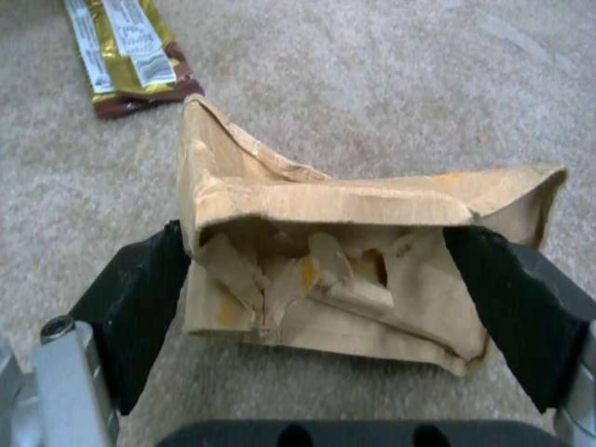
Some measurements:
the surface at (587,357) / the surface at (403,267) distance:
6.7cm
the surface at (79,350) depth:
6.4cm
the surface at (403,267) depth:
13.3cm
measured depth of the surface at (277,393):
13.9cm
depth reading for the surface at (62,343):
6.4cm
